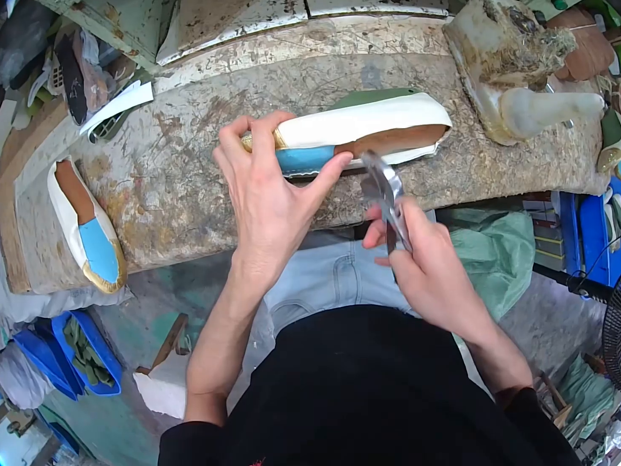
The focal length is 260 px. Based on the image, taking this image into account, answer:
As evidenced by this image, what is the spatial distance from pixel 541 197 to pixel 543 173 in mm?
850

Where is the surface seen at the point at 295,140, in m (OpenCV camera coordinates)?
(-0.015, -0.085, 0.231)

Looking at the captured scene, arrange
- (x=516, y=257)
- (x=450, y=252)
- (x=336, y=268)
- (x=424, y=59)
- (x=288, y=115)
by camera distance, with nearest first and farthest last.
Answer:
(x=450, y=252), (x=288, y=115), (x=424, y=59), (x=336, y=268), (x=516, y=257)

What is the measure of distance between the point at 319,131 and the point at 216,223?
0.590 feet

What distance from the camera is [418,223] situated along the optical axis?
21.6 centimetres

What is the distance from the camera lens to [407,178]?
1.004ft

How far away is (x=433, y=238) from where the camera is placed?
209mm

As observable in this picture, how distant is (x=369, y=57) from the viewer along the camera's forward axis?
0.283 metres

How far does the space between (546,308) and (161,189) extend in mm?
1943

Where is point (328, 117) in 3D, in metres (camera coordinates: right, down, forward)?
(0.016, -0.107, 0.225)

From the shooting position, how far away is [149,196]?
31.5 cm

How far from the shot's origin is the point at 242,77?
291mm

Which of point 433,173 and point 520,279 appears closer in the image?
point 433,173

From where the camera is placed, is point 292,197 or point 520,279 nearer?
point 292,197

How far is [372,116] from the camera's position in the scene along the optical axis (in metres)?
0.222

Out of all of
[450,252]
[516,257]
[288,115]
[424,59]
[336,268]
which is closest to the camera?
[450,252]

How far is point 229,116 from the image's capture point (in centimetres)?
30.0

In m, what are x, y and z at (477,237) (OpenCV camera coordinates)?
(0.543, 0.013, 0.729)

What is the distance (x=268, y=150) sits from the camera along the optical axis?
221mm

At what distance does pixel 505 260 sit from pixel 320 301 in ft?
2.233

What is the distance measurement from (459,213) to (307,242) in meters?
0.571

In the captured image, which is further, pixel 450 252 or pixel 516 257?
pixel 516 257

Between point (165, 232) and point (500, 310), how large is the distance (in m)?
0.894
